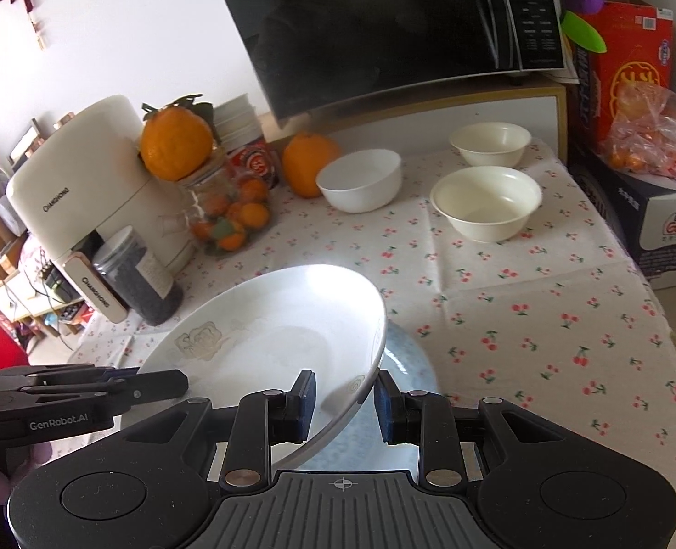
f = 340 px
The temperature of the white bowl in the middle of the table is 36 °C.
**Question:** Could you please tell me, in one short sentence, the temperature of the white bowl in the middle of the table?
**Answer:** The white bowl's temperature is 36 °C.

**Question:** Let me know the depth of the cream appliance at 77,181. No need to be exact.
**Answer:** 0.34m

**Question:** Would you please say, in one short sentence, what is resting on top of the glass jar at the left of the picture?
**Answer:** It is an orange fruit with some leaves attached.

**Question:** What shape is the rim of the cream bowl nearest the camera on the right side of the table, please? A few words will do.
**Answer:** Round, like a circle.

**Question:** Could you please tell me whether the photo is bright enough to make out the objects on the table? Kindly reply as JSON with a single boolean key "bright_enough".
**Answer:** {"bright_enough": true}

